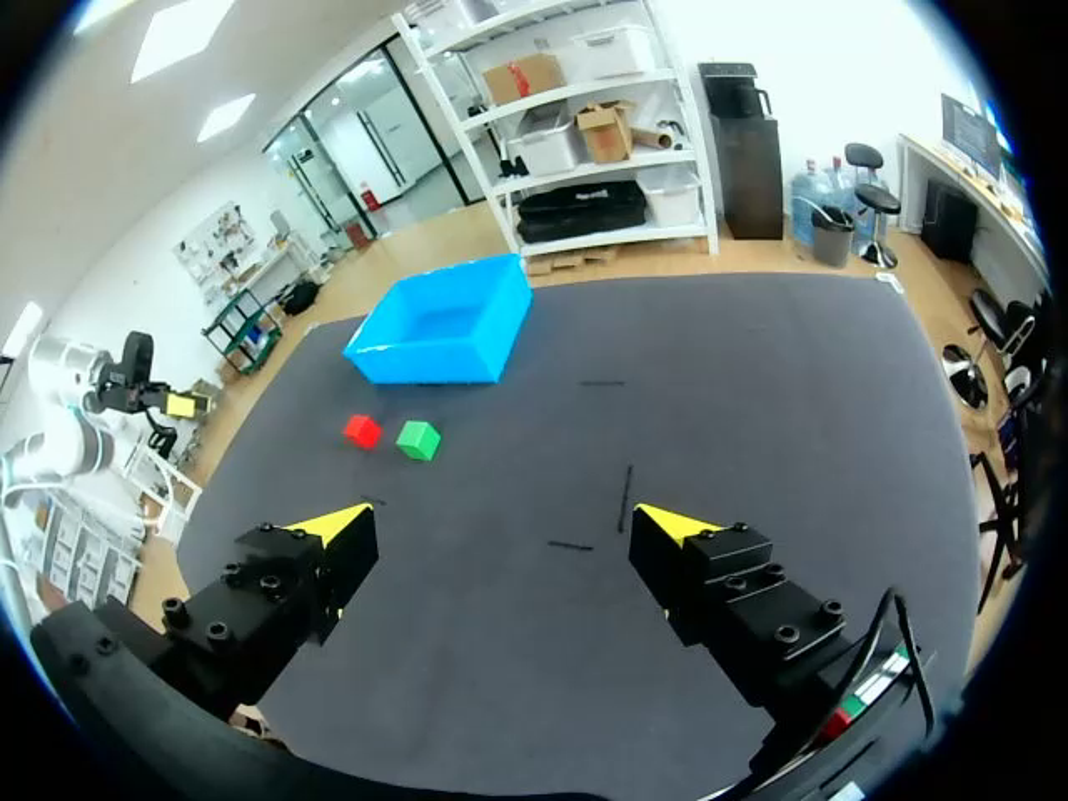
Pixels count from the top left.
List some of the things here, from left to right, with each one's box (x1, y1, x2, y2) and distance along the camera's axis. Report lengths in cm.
1. black bag: [280, 279, 320, 315], 340.2 cm
2. blue plastic bin: [344, 254, 532, 384], 51.3 cm
3. red cube: [344, 416, 382, 449], 40.3 cm
4. green cube: [395, 421, 441, 461], 35.2 cm
5. white metal shelf: [492, 147, 696, 197], 127.2 cm
6. black bag: [517, 180, 646, 244], 172.5 cm
7. white metal shelf: [521, 220, 708, 257], 161.2 cm
8. cardboard box: [576, 102, 632, 164], 122.0 cm
9. clear plastic storage box: [636, 165, 701, 227], 141.3 cm

